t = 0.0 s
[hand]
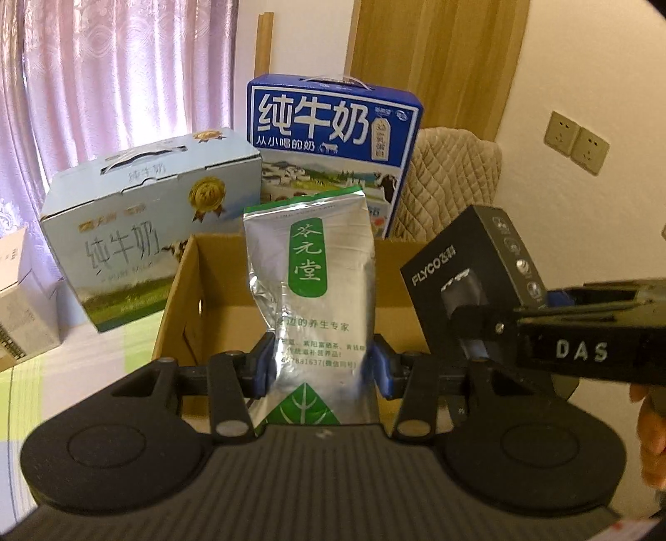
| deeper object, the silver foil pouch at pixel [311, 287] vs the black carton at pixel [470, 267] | the black carton |
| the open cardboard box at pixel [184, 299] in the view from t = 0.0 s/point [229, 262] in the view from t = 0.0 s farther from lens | point [229, 262] in the view from t = 0.0 s |
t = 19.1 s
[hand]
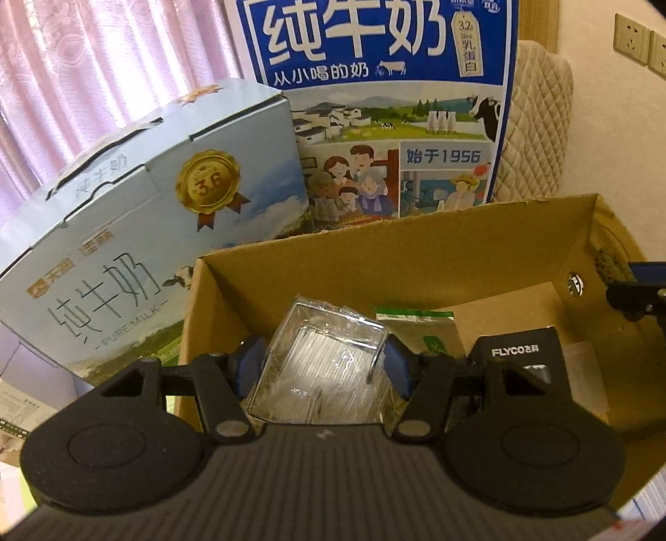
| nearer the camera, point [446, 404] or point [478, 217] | point [446, 404] |
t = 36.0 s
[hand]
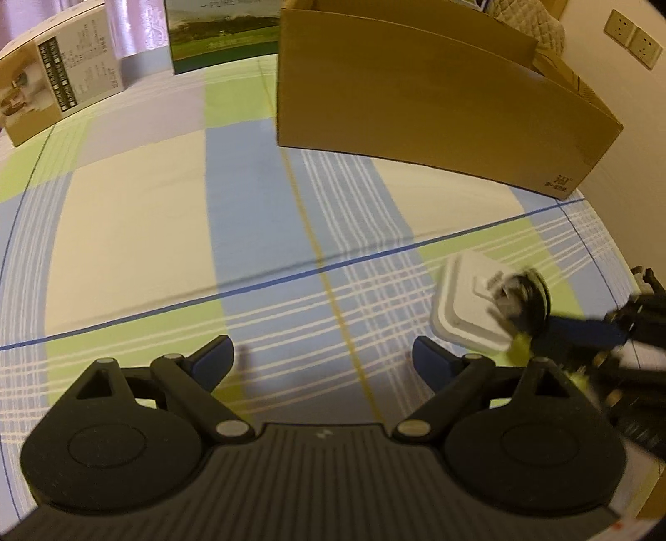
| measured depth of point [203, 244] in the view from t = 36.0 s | 0.204 m |
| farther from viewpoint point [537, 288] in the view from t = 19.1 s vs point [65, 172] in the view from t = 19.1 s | point [537, 288] in the view from t = 19.1 s |
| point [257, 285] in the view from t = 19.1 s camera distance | 0.223 m |
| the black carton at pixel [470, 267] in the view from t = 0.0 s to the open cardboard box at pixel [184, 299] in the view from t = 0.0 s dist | 0.261 m |
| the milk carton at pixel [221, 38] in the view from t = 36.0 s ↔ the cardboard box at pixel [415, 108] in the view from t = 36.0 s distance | 0.272 m |
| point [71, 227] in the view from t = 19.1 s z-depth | 0.143 m |
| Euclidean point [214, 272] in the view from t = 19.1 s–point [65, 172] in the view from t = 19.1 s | 0.167 m |
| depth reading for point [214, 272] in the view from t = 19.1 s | 0.206 m |
